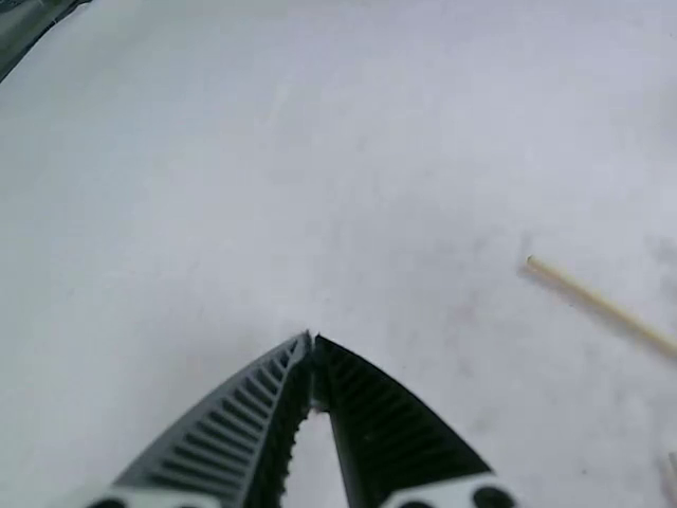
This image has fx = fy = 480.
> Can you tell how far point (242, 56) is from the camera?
0.292 metres
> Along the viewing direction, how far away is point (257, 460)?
0.088 metres
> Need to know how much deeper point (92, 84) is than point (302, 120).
0.048 metres
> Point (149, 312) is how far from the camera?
0.219 metres
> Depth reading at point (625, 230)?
0.198 metres
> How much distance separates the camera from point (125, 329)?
0.217 metres
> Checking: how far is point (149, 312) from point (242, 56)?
0.165 metres
